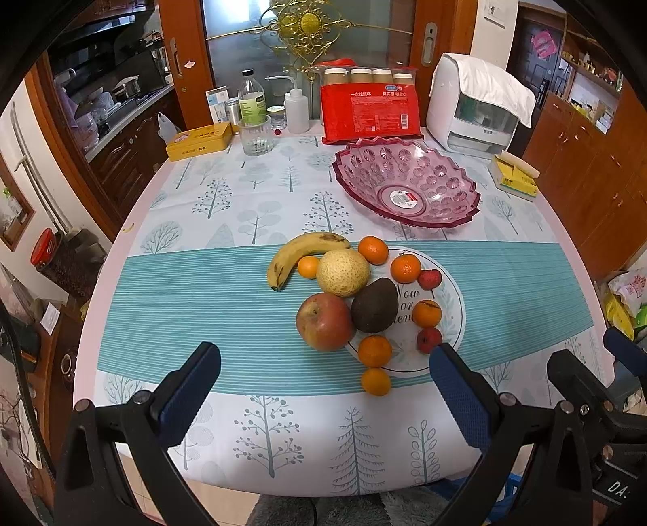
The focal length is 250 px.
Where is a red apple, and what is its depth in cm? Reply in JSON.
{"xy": [324, 324], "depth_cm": 26.8}
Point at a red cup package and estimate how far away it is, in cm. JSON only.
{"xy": [364, 103], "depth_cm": 49.7}
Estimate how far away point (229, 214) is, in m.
0.436
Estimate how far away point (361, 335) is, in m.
0.314
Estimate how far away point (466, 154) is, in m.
0.586
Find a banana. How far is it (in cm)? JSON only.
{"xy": [315, 242], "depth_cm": 36.1}
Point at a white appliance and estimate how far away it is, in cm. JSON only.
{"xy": [477, 103], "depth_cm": 43.8}
